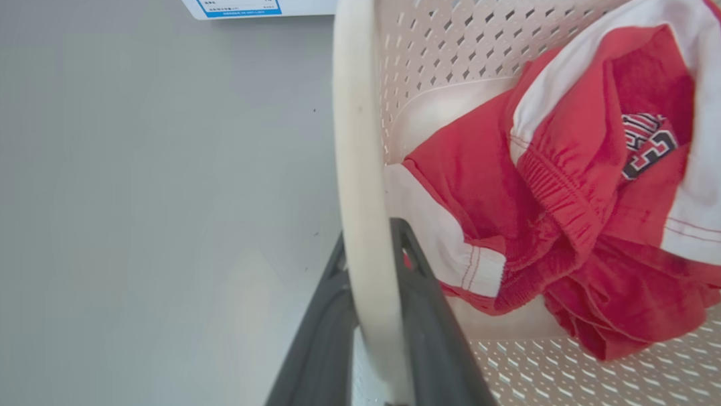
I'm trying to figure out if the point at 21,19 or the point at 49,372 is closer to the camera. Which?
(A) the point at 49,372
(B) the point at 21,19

A

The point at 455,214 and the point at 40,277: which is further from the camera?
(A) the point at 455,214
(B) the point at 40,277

B

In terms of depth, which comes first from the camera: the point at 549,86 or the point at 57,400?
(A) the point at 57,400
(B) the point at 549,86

B

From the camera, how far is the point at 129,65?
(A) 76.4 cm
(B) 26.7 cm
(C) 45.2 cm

B

